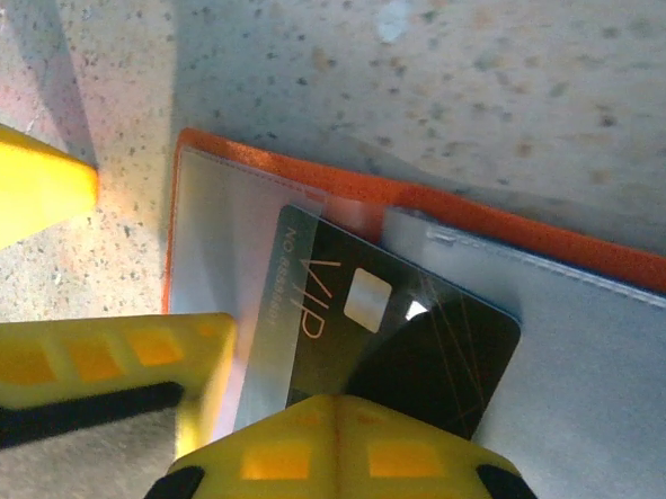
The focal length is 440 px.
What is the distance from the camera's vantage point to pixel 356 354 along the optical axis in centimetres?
9.5

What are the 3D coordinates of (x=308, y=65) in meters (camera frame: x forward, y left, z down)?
(0.099, 0.006, -0.041)

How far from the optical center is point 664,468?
0.068 m

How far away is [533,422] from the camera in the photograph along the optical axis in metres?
0.078

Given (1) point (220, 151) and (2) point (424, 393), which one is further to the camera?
(1) point (220, 151)

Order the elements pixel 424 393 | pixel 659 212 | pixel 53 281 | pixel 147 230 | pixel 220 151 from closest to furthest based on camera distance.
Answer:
pixel 659 212, pixel 424 393, pixel 220 151, pixel 147 230, pixel 53 281

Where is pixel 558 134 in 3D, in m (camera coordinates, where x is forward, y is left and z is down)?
(0.072, -0.037, -0.019)

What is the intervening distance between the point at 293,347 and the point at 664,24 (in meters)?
0.090

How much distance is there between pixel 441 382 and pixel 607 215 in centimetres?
4.1

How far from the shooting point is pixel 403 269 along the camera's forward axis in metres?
0.086

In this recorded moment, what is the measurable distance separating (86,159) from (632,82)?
0.172 metres

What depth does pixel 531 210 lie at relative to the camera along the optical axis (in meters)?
0.076

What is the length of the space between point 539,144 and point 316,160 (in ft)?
0.157

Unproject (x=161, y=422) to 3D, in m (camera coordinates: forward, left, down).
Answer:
(0.070, 0.028, 0.028)

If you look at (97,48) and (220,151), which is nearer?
(220,151)

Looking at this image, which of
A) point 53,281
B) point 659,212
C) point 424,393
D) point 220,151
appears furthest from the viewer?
point 53,281

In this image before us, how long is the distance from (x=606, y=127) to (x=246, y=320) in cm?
9.0

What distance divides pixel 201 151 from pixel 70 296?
11.8 centimetres

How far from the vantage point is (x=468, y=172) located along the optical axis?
0.267 feet

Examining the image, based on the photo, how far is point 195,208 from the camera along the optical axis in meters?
0.128

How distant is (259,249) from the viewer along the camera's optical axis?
111 millimetres

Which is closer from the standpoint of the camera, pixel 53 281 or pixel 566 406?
pixel 566 406

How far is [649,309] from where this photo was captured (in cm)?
6.6
